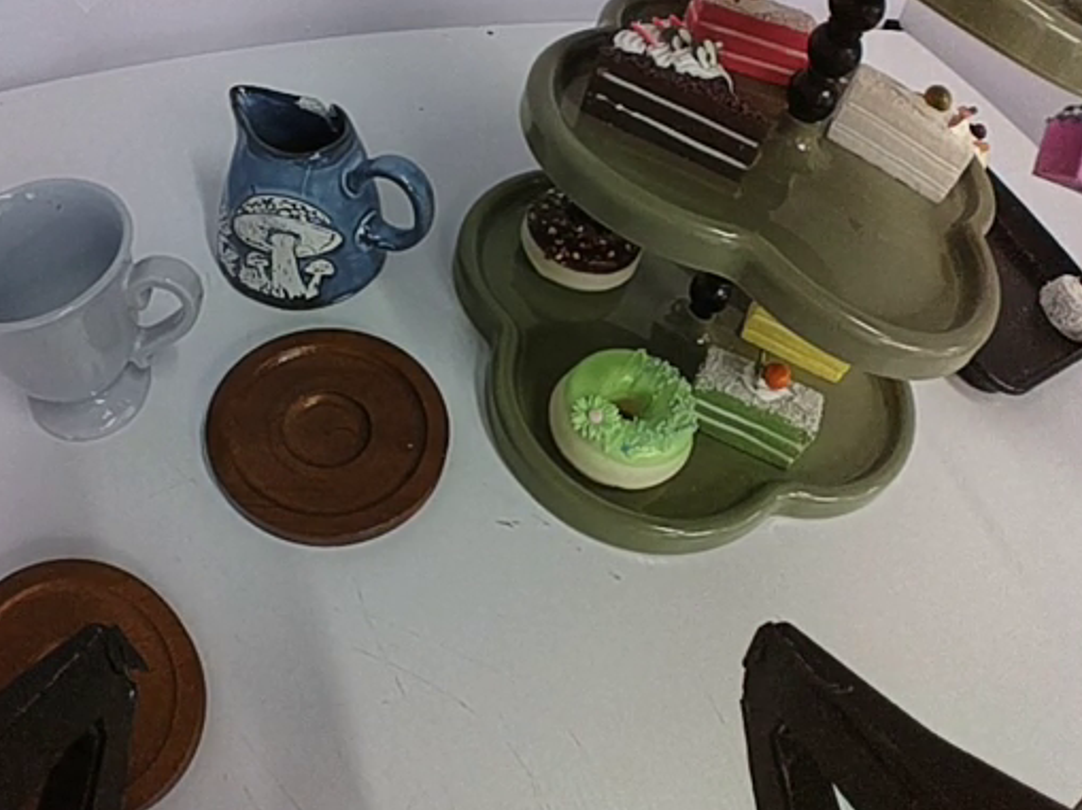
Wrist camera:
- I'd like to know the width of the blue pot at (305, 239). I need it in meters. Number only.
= 0.105
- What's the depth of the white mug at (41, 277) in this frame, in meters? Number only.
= 0.296
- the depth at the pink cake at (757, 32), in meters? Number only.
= 0.304
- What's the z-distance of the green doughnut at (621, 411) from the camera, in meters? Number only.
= 0.319
